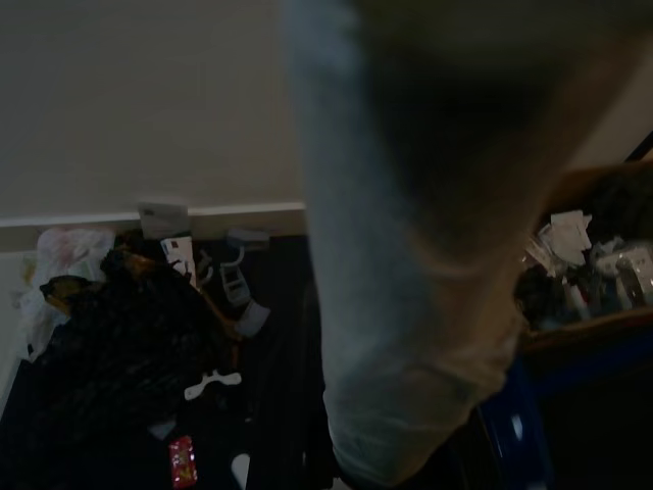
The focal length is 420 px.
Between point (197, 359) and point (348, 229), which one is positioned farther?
point (197, 359)

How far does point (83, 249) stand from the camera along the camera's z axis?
2.417 feet

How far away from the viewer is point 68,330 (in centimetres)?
60.1

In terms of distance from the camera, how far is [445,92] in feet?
0.14

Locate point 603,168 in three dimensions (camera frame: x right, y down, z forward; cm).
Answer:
(49.4, -13.5, 76.0)

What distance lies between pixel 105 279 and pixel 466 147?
2.415 feet

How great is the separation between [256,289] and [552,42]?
2.462 feet

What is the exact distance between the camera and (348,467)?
0.06 metres

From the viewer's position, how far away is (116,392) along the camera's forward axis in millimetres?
616

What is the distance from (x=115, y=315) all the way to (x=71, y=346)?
72mm

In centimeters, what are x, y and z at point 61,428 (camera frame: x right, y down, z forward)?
(-38.6, 26.5, 59.6)

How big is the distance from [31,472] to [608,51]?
2.599 feet

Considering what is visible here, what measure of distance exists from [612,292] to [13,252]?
3.479 ft

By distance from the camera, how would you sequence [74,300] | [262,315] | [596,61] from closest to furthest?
[596,61]
[74,300]
[262,315]

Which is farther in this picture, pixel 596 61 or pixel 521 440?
pixel 521 440

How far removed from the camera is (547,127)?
1.65 inches

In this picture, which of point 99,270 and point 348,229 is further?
point 99,270

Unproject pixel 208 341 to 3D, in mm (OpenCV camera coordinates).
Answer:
(-194, 155, 662)

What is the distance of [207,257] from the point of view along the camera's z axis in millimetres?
790

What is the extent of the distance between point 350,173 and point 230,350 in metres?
0.68

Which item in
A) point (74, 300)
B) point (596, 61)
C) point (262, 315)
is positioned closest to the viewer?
point (596, 61)

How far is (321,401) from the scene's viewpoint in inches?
2.51

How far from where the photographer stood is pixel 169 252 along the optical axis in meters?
0.73
